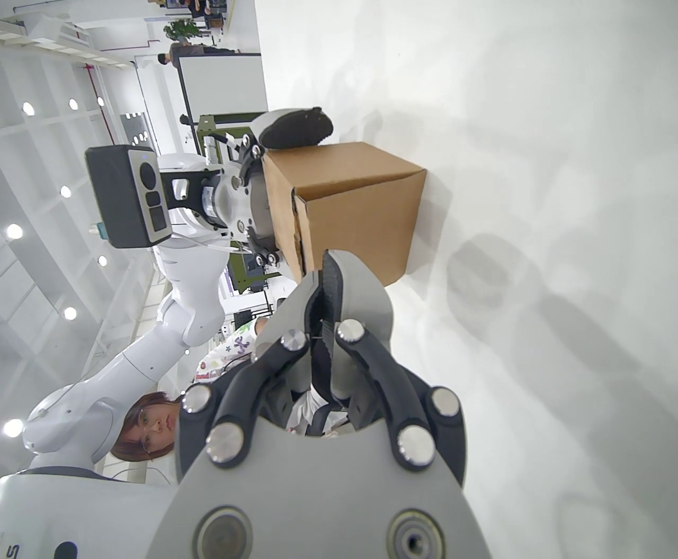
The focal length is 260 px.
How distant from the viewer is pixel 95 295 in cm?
441.2

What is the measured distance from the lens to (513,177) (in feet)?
0.34

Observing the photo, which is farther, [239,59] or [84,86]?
[84,86]

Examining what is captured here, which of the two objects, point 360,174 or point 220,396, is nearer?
point 220,396

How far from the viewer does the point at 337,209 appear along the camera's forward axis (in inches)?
5.48

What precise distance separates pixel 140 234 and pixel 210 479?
0.558ft

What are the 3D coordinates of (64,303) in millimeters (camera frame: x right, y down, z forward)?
(-4413, 627, 3826)

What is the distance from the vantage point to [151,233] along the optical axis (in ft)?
0.56

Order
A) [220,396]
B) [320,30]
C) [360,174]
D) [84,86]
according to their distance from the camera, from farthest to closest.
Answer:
[84,86] > [320,30] > [360,174] > [220,396]

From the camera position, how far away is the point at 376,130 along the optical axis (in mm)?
190

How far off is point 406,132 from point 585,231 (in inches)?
4.54

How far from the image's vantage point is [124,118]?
5183 mm

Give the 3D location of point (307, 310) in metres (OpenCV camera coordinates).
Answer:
(-0.010, 0.018, 0.102)

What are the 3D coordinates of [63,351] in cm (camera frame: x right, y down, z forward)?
(-423.2, 137.1, 361.9)

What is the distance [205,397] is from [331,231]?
0.337ft

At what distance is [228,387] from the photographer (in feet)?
0.24

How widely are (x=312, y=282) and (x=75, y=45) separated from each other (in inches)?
254.55

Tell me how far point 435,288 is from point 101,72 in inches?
305.94

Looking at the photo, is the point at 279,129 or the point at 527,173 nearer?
the point at 527,173

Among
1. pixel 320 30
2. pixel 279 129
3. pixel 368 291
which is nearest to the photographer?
pixel 368 291

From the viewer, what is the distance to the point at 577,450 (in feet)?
0.32

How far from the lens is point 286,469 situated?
51 mm

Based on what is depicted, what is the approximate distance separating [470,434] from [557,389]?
92 millimetres
